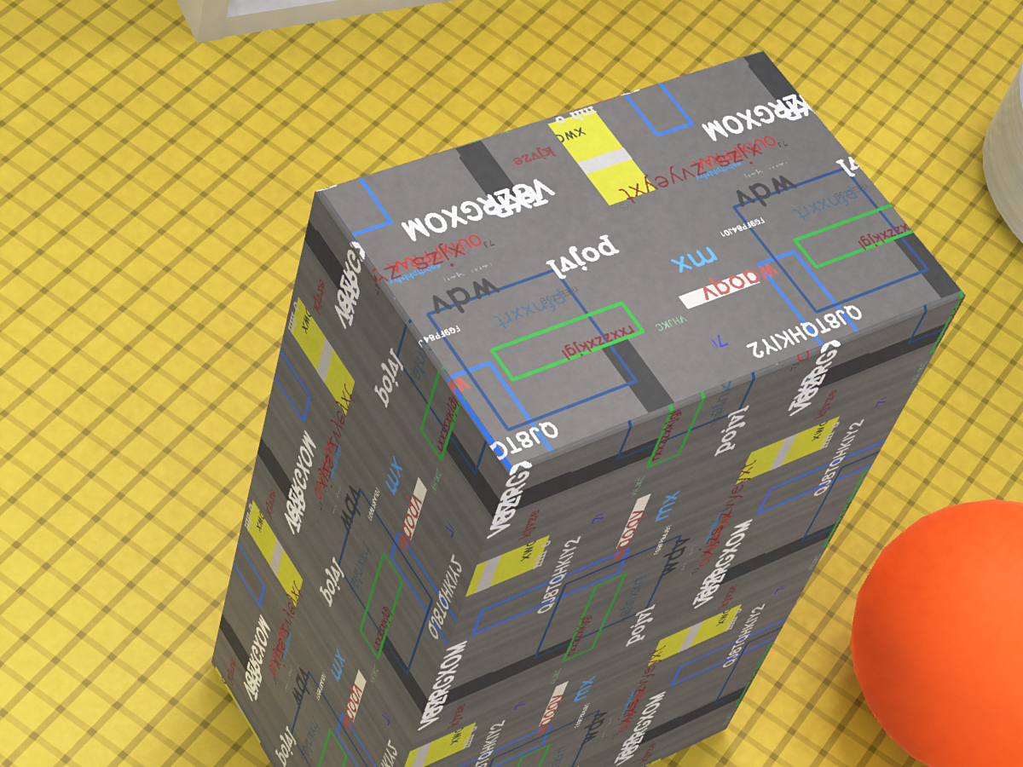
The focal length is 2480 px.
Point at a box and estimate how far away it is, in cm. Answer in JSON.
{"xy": [569, 431], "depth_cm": 38.8}
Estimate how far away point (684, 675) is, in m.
0.499
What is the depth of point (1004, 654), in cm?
50.7
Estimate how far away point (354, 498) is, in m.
0.435
